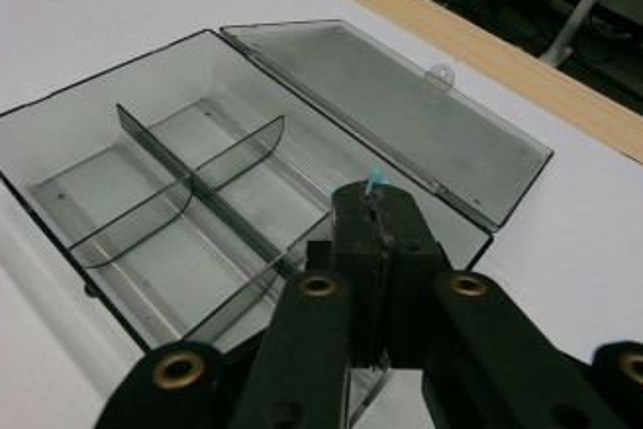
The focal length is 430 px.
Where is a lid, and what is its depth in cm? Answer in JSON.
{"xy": [463, 153], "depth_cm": 26.5}
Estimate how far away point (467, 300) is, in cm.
6.8
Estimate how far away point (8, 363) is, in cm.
16.1
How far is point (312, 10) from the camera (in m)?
0.34
